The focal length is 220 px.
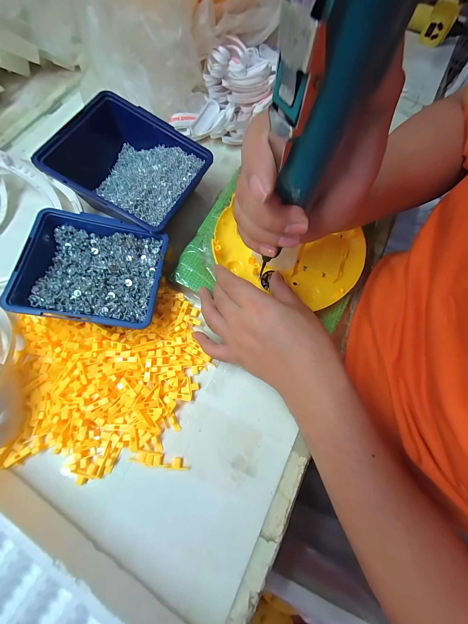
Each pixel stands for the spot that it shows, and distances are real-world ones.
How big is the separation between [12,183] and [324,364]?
0.49 meters

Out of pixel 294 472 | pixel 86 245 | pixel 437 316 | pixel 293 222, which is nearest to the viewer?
pixel 293 222

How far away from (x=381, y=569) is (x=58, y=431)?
11.93 inches

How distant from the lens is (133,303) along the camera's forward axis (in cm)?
24.8

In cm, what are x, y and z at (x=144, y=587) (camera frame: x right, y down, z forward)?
(-8.1, 24.7, 20.1)

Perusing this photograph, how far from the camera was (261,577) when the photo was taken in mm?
212

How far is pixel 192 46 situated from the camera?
0.33m

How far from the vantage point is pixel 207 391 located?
259mm

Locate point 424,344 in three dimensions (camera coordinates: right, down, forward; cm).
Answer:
(17.0, 2.9, 20.1)

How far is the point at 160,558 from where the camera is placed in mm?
209

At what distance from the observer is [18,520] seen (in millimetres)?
189

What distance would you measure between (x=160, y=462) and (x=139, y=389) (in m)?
0.08

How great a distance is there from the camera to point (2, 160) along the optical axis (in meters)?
0.29

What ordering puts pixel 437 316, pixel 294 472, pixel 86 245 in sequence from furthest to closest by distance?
pixel 86 245, pixel 294 472, pixel 437 316

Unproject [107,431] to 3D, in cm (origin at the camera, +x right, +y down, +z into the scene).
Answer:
(-13.4, 12.7, 23.7)

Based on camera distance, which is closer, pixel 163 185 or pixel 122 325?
pixel 122 325

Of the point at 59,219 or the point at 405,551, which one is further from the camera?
the point at 59,219

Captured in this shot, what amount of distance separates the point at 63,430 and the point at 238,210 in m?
0.28

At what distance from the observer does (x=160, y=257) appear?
259 mm

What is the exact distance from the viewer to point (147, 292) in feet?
0.83

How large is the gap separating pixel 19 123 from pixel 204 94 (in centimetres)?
30.4

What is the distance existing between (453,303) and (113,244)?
34.0 cm

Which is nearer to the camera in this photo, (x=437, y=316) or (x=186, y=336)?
(x=437, y=316)
